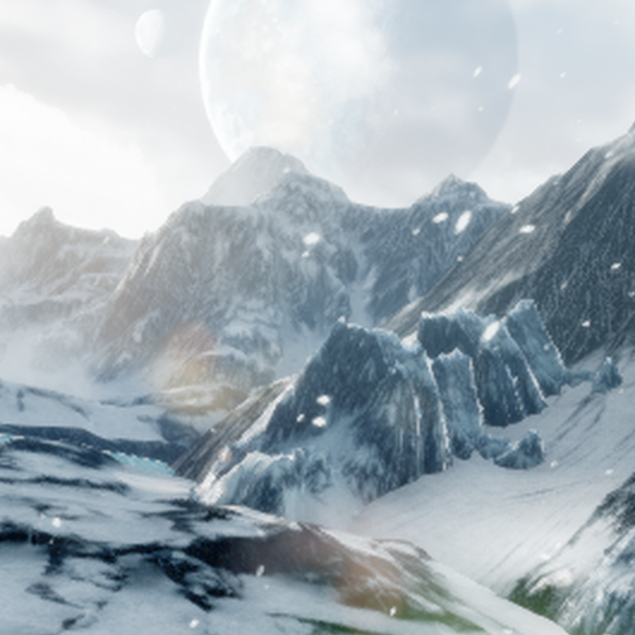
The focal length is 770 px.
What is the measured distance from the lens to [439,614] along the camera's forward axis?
1365 cm

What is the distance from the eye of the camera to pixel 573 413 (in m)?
33.6

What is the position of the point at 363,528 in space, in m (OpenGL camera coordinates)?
(1.38, -6.55, -22.84)

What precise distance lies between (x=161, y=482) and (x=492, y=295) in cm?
2216

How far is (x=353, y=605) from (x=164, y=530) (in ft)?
13.2

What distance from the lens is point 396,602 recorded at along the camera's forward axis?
44.2ft

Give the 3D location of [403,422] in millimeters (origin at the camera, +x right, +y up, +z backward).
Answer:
(3053, -3948, -27516)

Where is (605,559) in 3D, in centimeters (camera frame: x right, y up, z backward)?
(714, -611, -1879)

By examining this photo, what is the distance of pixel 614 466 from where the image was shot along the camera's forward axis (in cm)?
2683

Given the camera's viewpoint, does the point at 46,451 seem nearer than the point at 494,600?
No

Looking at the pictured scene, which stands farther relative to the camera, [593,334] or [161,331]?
[161,331]

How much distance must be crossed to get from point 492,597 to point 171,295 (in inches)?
2285

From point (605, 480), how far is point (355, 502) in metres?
8.02

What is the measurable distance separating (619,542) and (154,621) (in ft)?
44.5

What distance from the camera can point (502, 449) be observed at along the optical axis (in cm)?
2990

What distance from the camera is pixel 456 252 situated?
79.1m

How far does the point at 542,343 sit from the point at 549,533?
18.0 meters

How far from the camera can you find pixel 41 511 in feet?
46.2

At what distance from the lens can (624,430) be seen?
30986 mm

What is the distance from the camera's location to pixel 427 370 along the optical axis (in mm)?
30029

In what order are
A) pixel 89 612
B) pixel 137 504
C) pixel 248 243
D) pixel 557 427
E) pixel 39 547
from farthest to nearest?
pixel 248 243
pixel 557 427
pixel 137 504
pixel 39 547
pixel 89 612

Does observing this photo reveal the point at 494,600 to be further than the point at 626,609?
Yes

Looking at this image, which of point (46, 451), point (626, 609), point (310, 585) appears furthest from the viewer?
point (46, 451)
